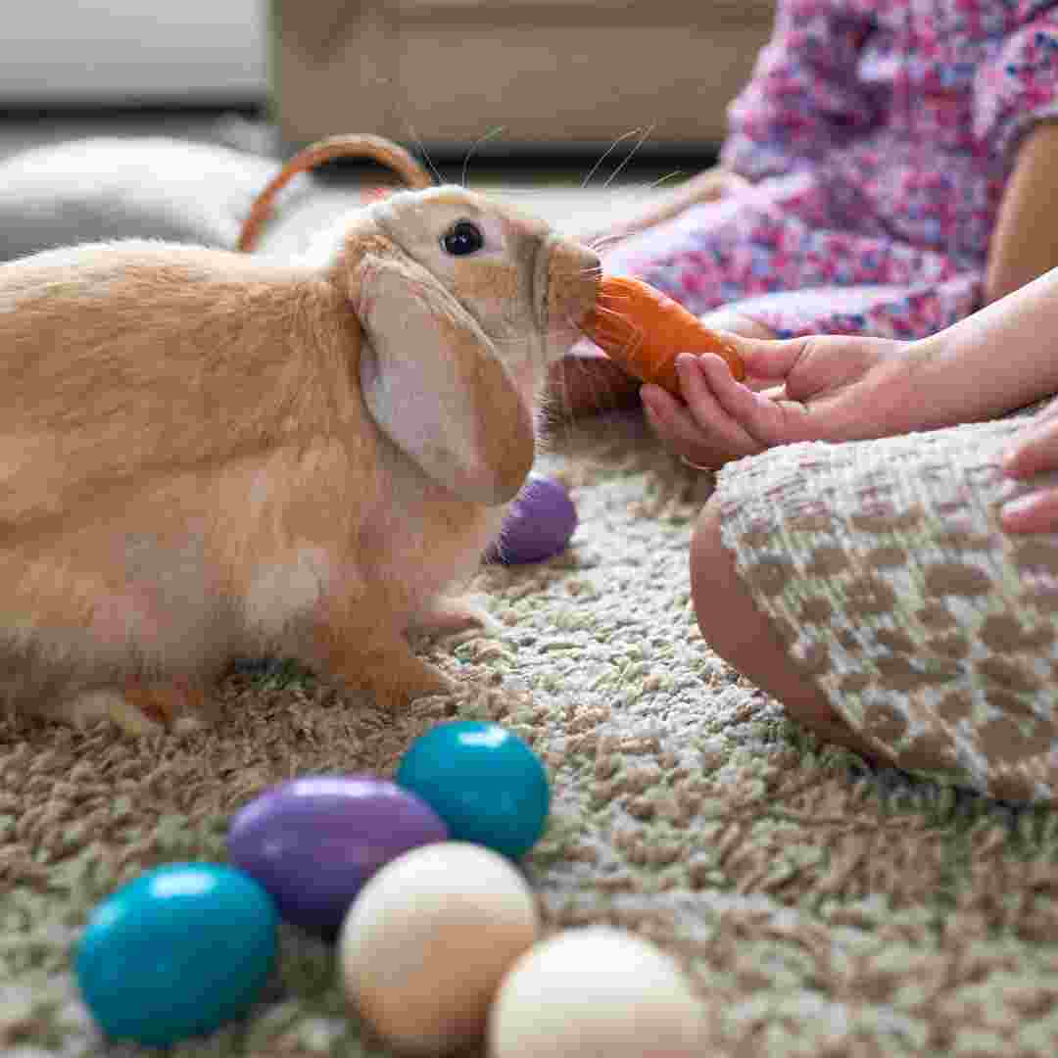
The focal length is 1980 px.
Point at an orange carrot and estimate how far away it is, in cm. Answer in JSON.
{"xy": [650, 332], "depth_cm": 71.9}
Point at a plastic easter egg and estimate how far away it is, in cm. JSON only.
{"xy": [327, 841], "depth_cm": 54.6}
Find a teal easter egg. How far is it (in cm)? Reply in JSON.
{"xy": [176, 952], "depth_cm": 51.5}
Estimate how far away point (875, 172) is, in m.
1.013
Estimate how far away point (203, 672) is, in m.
0.678
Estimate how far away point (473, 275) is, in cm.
67.7
